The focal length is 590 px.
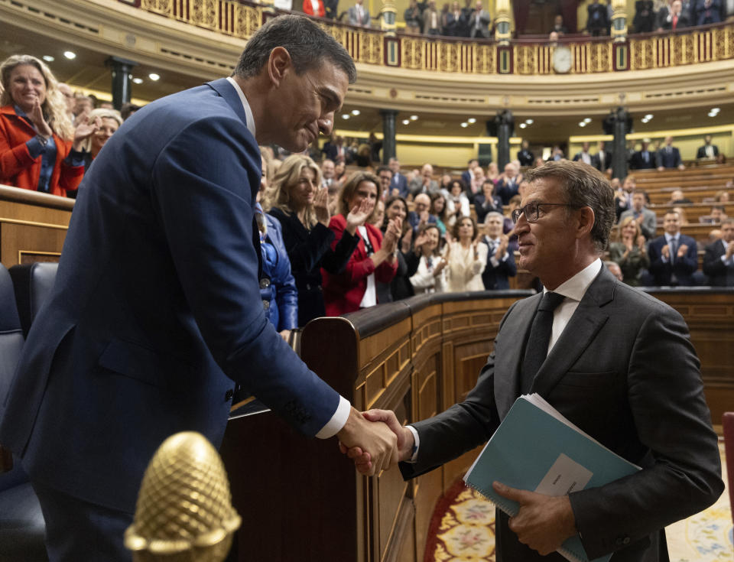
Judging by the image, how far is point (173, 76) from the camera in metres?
11.0

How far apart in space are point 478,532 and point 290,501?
186cm

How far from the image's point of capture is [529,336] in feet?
4.41

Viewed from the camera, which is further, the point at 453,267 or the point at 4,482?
the point at 453,267

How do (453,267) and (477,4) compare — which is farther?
(477,4)

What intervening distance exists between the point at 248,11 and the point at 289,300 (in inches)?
419

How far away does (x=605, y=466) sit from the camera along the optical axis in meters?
1.11

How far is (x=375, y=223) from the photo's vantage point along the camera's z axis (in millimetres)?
3506

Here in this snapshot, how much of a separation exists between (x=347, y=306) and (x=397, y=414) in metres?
0.96

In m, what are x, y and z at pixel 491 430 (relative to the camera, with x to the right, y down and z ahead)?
(0.31, 0.37, 1.47)

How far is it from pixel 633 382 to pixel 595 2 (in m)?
17.3

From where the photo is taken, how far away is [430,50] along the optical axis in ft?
46.2

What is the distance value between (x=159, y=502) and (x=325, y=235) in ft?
7.49

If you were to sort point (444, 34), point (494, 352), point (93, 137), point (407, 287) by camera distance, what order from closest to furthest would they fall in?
point (494, 352), point (93, 137), point (407, 287), point (444, 34)

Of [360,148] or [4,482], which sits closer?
[4,482]

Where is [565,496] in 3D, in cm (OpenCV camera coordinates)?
(37, 41, 112)

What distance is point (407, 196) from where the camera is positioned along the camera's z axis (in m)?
8.10

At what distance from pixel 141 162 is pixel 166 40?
10.8 metres

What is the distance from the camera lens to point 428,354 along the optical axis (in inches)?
127

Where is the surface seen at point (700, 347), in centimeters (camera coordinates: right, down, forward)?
(271, 54, 481)

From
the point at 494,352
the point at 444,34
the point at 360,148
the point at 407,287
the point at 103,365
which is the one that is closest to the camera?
the point at 103,365

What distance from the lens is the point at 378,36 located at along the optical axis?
1347 centimetres

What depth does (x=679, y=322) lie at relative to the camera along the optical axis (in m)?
1.14
